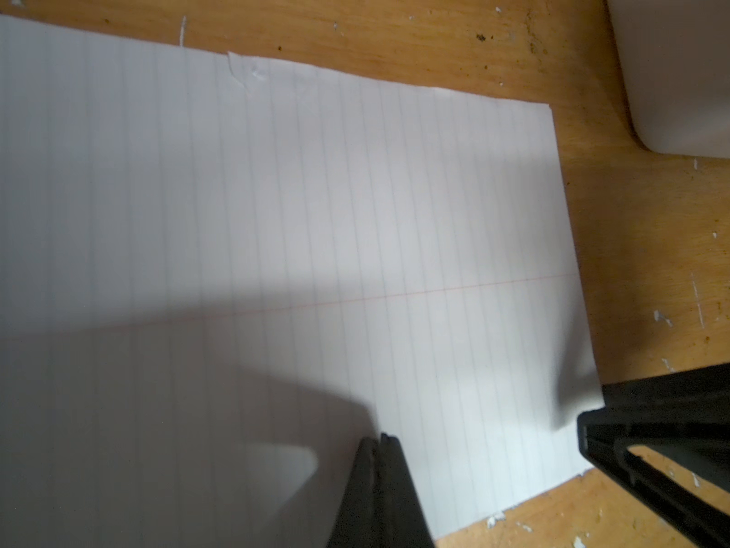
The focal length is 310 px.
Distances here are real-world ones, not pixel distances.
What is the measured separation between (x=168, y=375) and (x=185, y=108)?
7.2 centimetres

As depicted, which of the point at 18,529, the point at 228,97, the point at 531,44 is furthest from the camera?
the point at 531,44

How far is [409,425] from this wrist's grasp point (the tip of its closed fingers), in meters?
0.016

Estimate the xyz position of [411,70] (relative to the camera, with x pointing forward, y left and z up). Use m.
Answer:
(0.124, -0.019, 0.077)

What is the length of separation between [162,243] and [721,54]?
0.230 meters

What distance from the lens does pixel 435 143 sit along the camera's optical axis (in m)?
0.121

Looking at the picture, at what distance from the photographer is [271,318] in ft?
0.302

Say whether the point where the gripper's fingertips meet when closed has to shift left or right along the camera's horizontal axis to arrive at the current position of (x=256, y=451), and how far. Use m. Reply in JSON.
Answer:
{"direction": "left", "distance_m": 0.032}

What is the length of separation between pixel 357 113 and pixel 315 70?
0.020 metres

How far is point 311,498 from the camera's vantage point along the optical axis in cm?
9.0

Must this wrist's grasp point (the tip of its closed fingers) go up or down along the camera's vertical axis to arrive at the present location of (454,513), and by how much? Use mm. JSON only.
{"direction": "down", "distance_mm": 26}

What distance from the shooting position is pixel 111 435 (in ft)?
0.252

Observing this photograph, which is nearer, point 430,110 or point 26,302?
point 26,302

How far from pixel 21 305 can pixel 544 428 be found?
0.169 metres

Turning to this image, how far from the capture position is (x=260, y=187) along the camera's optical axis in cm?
9.6

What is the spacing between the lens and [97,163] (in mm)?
83

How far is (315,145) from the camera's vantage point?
0.104 m

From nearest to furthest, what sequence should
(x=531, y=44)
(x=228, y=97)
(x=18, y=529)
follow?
(x=18, y=529)
(x=228, y=97)
(x=531, y=44)

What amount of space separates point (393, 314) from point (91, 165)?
0.095m

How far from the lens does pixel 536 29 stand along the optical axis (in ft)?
0.512

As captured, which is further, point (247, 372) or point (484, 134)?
point (484, 134)

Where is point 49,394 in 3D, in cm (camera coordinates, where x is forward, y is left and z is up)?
(7.4, 7.5, -2.7)

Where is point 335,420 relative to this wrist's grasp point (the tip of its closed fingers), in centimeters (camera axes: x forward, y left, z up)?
(0.0, 1.1, 0.8)

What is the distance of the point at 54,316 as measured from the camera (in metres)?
0.076

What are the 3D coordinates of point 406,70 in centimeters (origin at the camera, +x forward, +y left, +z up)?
(12.3, -1.7, 7.7)

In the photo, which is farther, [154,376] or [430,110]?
[430,110]

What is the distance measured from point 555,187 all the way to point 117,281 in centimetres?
17.2
